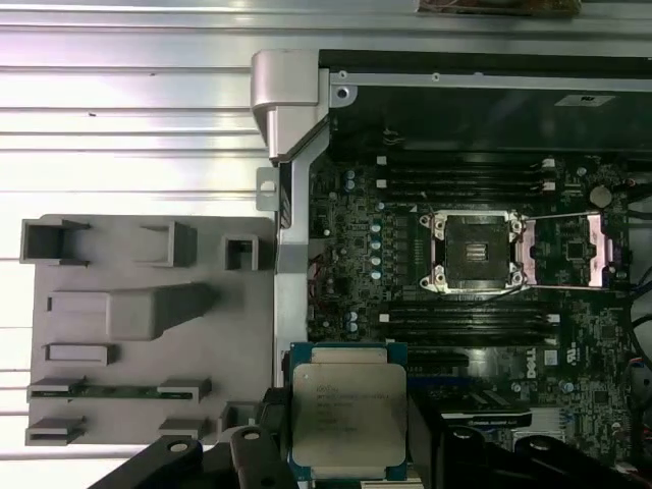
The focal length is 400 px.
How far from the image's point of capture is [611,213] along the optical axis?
36.9 centimetres

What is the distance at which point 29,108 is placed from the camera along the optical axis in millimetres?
376

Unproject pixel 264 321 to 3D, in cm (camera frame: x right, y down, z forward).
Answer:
(-5.6, 6.6, 36.9)

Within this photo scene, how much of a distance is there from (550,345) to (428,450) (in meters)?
0.30

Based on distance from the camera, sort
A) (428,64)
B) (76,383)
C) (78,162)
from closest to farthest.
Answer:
(428,64)
(76,383)
(78,162)

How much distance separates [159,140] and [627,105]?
374mm

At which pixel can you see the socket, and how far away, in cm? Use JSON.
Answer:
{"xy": [478, 252], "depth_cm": 36.2}

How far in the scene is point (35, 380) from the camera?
360 mm

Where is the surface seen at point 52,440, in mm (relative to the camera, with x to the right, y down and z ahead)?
(-231, 161, 336)

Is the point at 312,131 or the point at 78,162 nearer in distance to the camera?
the point at 312,131

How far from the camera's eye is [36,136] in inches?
14.79

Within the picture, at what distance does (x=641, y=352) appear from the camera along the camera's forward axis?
353mm

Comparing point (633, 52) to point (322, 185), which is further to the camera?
point (633, 52)

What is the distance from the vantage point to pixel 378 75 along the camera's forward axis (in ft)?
0.71

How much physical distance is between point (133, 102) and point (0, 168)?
13.9 cm

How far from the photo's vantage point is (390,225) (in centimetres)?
36.3

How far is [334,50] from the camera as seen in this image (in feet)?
0.70

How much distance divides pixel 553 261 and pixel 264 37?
1.127ft

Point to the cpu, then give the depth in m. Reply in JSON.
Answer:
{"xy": [346, 412], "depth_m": 0.146}
